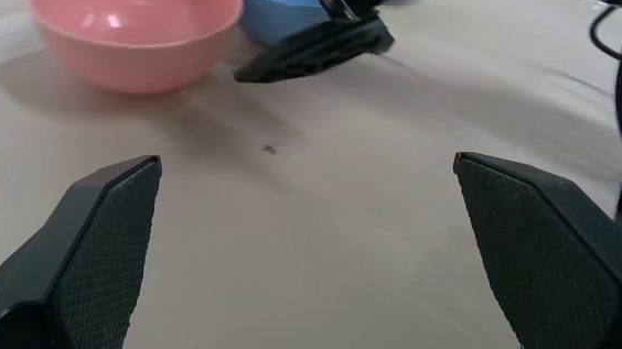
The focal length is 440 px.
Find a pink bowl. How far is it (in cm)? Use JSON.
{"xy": [135, 26], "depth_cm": 32.7}
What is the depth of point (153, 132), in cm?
26.7
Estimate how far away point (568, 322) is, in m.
0.065
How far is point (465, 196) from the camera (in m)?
0.098
